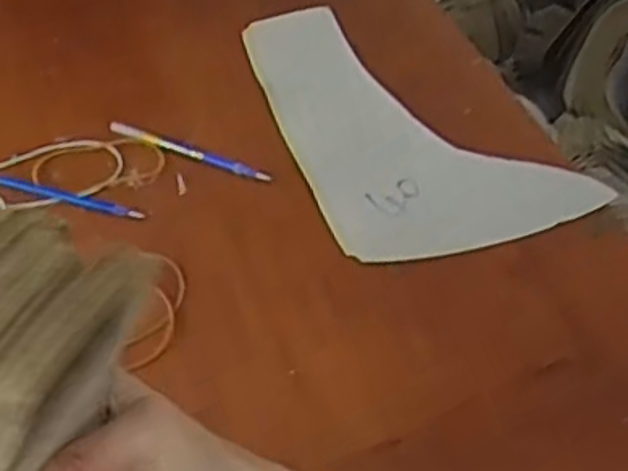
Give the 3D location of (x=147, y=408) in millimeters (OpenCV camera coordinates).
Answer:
(-57, 60, 314)

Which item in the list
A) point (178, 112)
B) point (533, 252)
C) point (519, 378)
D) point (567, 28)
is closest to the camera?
point (519, 378)

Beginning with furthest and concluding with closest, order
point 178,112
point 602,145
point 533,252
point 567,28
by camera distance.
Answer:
1. point 567,28
2. point 602,145
3. point 178,112
4. point 533,252

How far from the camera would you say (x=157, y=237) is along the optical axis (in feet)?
1.902

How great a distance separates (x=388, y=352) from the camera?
20.39 inches

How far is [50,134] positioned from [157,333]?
0.652ft

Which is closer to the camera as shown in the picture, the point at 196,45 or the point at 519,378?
the point at 519,378

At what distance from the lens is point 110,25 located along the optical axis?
70.9cm

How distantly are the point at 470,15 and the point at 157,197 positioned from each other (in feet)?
2.140

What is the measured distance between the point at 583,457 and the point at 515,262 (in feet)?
0.423

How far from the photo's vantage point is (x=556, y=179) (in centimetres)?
56.7

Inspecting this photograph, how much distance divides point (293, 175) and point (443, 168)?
0.319 ft

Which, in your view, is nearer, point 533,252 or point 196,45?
point 533,252

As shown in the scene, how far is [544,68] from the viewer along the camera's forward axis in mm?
1035

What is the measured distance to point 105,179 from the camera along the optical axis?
611 mm

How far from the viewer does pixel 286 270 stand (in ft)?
1.824

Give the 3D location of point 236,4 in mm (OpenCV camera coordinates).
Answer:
(-60, -178, 710)

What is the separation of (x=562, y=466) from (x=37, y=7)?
52.9 centimetres

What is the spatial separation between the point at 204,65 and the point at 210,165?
97 millimetres

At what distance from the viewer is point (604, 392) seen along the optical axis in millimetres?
478

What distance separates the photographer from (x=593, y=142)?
93.0 cm

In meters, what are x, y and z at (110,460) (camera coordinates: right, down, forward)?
(-0.068, 0.075, 0.306)

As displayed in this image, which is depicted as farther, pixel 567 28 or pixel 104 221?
pixel 567 28
